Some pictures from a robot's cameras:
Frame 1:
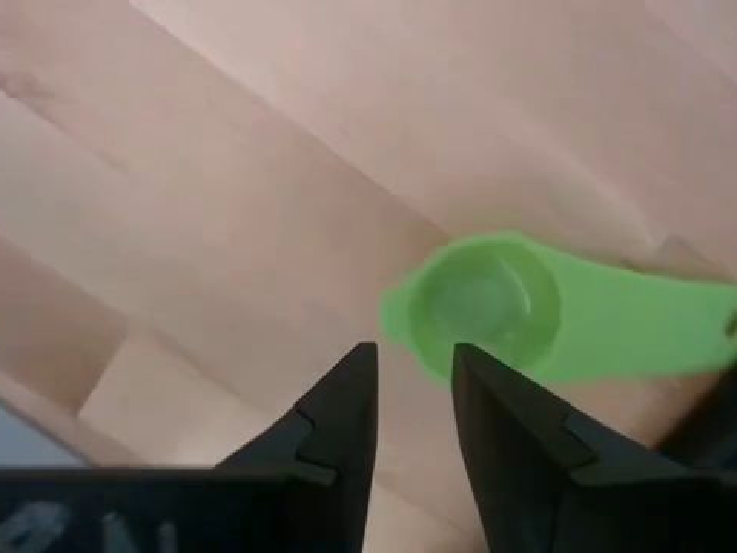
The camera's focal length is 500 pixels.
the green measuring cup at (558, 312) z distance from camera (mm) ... 162
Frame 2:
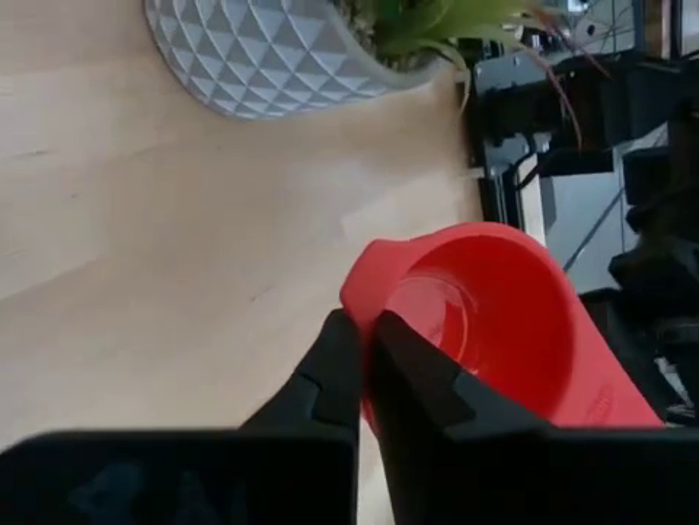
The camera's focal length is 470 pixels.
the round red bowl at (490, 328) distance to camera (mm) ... 141
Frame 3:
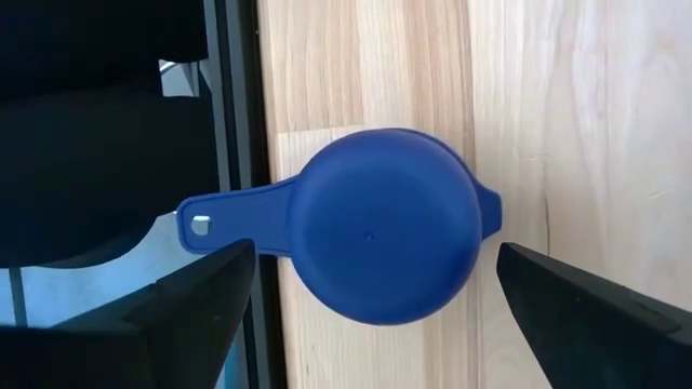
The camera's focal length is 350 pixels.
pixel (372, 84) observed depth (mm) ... 151
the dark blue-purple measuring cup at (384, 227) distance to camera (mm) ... 106
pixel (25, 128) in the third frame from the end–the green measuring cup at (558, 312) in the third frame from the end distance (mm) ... 188
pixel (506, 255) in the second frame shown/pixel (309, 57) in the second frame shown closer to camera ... pixel (506, 255) in the second frame shown
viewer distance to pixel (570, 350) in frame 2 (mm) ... 127
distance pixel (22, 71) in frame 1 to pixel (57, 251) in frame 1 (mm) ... 60
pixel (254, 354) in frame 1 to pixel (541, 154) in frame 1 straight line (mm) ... 125
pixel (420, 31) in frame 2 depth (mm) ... 205
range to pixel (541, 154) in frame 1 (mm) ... 168
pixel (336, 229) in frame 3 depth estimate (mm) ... 111
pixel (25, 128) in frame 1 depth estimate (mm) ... 166
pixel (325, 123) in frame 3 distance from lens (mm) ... 159
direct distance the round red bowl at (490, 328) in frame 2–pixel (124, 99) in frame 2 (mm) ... 217
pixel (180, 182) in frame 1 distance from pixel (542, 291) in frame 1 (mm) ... 128
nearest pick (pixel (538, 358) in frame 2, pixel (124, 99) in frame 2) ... pixel (538, 358) in frame 2
